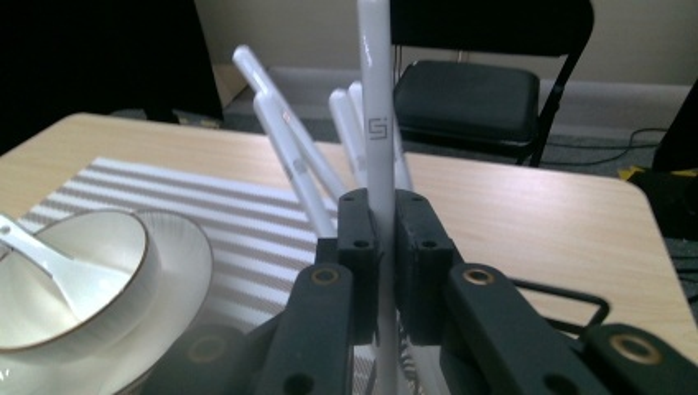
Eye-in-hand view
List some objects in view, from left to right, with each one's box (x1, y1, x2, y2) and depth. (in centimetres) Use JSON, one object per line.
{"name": "white plate", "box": [0, 211, 212, 395], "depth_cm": 32.9}
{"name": "white bowl", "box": [0, 211, 160, 364], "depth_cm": 26.6}
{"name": "white spoon", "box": [0, 214, 130, 321], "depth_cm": 27.1}
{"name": "striped placemat", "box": [20, 158, 374, 393], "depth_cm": 35.4}
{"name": "black folding chair", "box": [390, 0, 594, 166], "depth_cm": 91.8}

